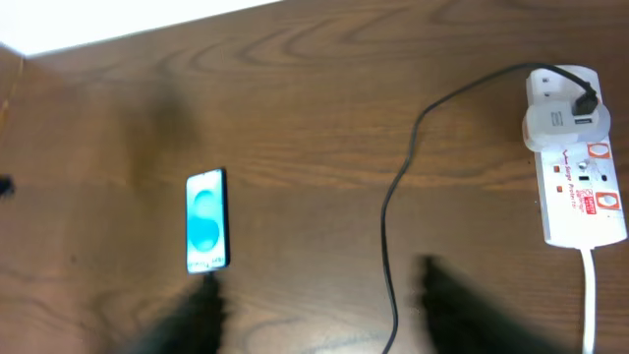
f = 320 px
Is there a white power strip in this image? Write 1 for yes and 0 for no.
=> 1
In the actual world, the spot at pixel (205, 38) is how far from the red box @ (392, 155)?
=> There isn't a red box in this view.
